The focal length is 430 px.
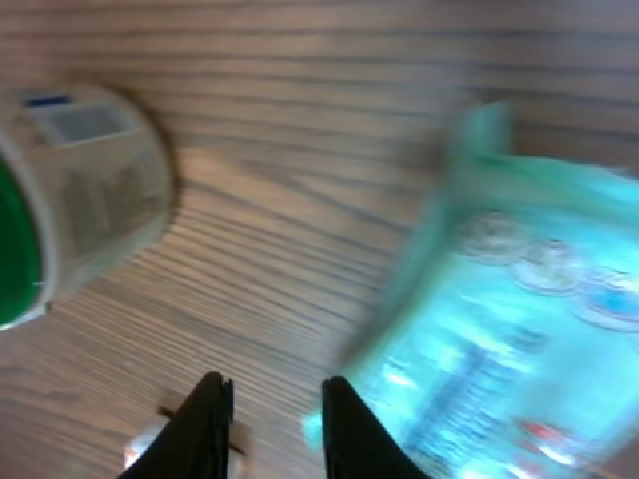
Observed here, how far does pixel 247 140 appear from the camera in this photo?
0.478ft

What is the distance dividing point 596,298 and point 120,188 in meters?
0.138

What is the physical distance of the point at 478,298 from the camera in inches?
4.93

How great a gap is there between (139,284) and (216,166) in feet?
0.242

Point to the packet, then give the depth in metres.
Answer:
(544, 334), 0.123 metres

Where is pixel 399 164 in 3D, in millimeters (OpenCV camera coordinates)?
(24, -22, 132)

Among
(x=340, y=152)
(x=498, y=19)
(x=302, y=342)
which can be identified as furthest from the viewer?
(x=302, y=342)

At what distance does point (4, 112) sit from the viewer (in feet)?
0.360

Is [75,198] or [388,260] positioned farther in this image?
[388,260]

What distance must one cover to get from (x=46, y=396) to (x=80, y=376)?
4.6 cm

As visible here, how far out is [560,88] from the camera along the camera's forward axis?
11.2 centimetres

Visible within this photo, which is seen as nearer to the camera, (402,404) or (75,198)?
(75,198)

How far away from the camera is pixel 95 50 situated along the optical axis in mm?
153

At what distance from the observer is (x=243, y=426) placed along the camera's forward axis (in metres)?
0.200

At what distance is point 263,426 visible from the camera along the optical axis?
0.195 metres

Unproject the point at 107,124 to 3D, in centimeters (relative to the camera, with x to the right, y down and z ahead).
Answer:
(-6.8, -3.7, 13.4)

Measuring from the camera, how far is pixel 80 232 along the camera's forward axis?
0.122m

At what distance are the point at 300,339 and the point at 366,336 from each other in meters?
0.027
